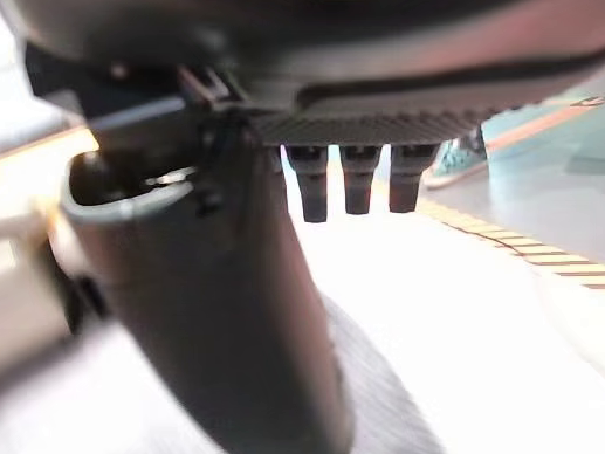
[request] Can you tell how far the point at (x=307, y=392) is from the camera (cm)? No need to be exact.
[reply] about 7 cm
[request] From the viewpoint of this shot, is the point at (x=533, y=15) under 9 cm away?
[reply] yes
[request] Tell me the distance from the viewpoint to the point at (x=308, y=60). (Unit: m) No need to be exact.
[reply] about 0.04 m
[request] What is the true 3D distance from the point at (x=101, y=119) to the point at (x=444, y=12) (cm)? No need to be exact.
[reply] about 5 cm
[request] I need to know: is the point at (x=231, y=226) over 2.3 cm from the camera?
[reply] yes
